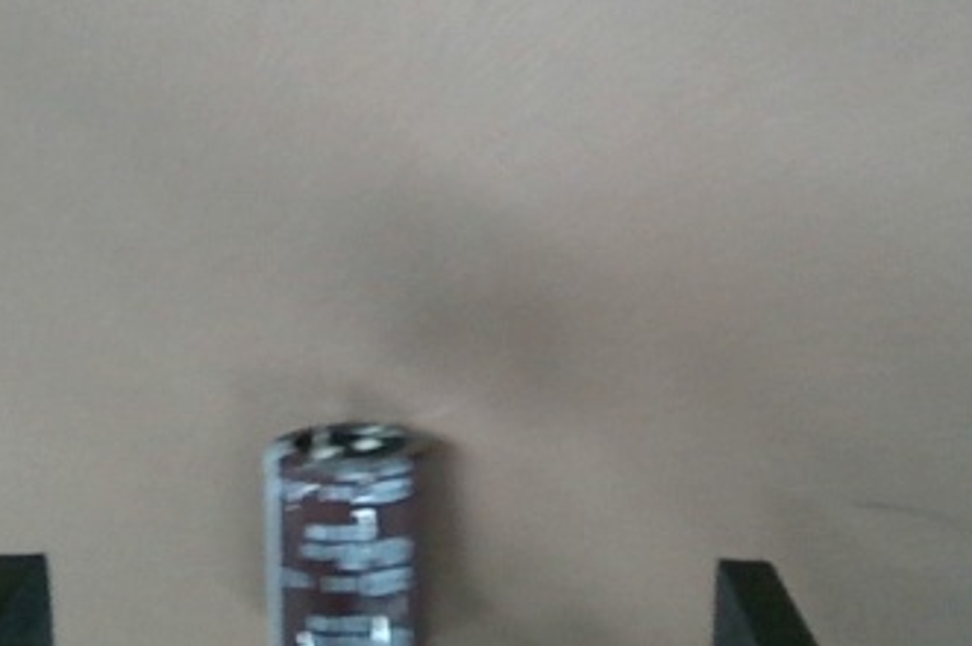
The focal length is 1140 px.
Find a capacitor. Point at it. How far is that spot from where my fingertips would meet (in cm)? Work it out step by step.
Where the fingertips would meet: at (381, 621), depth ≈ 16.4 cm
Capacitor: at (350, 574), depth ≈ 20.0 cm
Ahead = object depth - fingertip depth = 20.0 - 16.4 = 3.6 cm
Right of the fingertips ≈ -0.8 cm
Down from the fingertips ≈ 0.5 cm
Distance = sqrt(ahead^2 + right^2 + down^2) = sqrt(3.6^2 + (-0.8)^2 + 0.5^2) = 3.7 cm
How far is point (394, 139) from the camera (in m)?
0.219
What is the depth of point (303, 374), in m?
0.226
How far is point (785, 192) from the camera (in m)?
0.205
